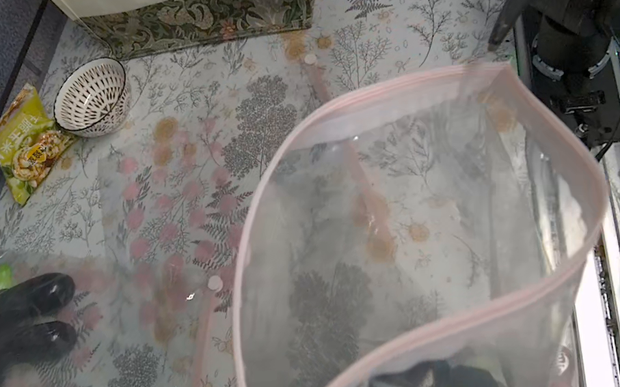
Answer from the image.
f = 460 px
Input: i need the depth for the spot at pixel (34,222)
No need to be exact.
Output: 0.60 meters
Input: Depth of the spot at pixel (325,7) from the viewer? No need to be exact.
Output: 0.63 meters
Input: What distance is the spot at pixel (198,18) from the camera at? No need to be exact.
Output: 0.64 meters
